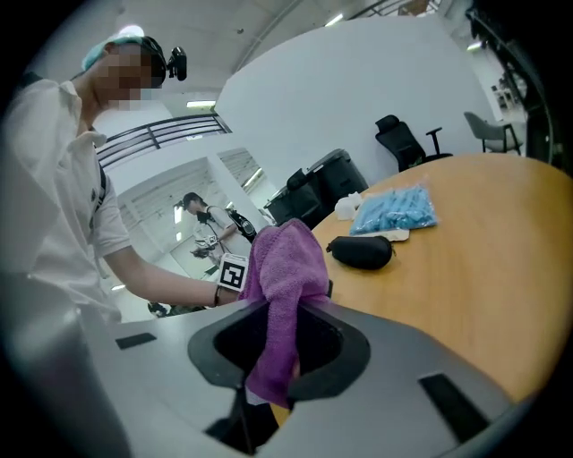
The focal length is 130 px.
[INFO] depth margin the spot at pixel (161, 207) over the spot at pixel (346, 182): 1.10 meters
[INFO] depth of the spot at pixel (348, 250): 0.31 meters
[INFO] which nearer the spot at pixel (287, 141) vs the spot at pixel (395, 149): the spot at pixel (395, 149)
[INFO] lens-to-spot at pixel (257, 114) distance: 1.95 meters
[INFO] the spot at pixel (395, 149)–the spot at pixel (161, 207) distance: 4.35 meters
